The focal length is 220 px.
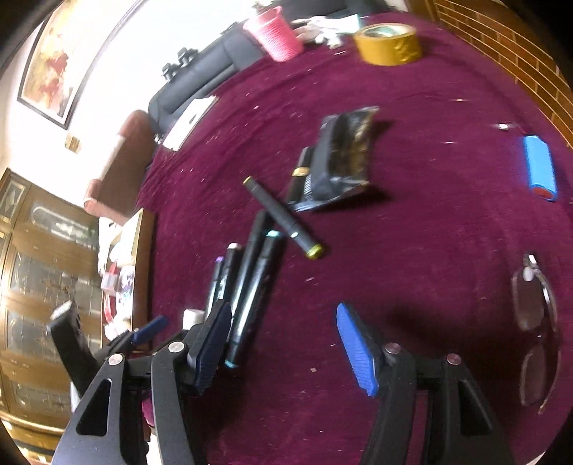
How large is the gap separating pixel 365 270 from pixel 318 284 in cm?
4.3

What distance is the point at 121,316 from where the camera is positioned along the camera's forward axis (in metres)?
0.332

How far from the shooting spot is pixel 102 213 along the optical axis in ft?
3.723

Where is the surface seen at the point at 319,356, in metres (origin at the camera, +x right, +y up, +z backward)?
(0.031, -0.093, -0.167)

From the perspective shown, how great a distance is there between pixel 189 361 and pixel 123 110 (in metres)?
2.317

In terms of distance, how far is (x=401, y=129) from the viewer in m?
0.189

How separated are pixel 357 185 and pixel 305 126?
157 mm

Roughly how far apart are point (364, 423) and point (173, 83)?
6.092ft

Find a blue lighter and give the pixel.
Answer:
(539, 166)

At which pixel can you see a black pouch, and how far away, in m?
(340, 157), 0.181 m

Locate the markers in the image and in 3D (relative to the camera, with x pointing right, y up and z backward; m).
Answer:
(251, 286), at (-0.031, -0.039, -0.212)

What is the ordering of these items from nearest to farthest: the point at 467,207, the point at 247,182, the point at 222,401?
the point at 467,207, the point at 222,401, the point at 247,182

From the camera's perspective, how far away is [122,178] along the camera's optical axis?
3.959 feet

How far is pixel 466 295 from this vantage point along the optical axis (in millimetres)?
119

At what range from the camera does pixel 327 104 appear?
26.1 cm

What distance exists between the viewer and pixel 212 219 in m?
0.307

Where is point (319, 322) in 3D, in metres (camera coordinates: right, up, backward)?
(0.031, -0.065, -0.178)

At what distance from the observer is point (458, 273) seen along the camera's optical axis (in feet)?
0.419

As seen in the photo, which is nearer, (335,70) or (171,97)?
(335,70)
